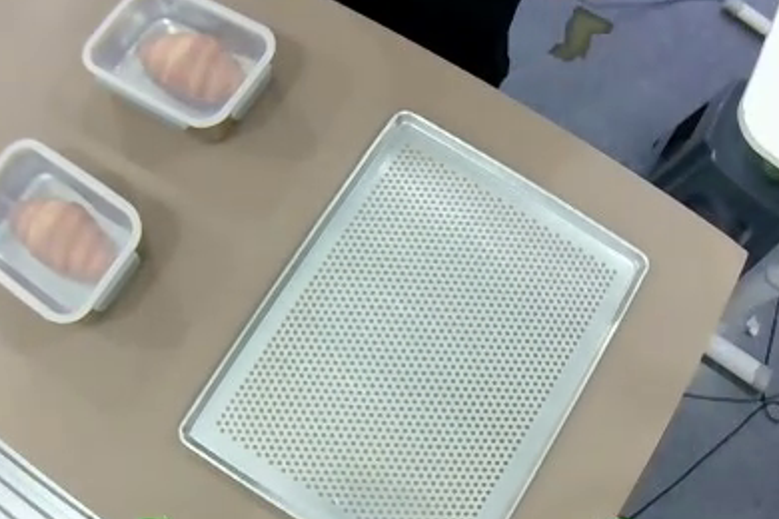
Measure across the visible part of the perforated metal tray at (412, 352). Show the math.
Physical span ≈ 30.9 cm
Edges: (286, 269), (554, 439)
Span in the image = √((554 − 286)² + (439 − 269)²) = 317 px
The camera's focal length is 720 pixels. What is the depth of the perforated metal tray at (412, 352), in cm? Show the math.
Depth = focal length × physical span ÷ span in the image = 720 × 30.9 ÷ 317 = 70.2 cm
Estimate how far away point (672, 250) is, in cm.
72.4
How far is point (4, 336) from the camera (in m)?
0.684
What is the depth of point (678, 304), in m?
0.712
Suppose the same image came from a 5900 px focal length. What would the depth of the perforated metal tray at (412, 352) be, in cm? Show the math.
Depth = focal length × physical span ÷ span in the image = 5900 × 30.9 ÷ 317 = 575.1 cm
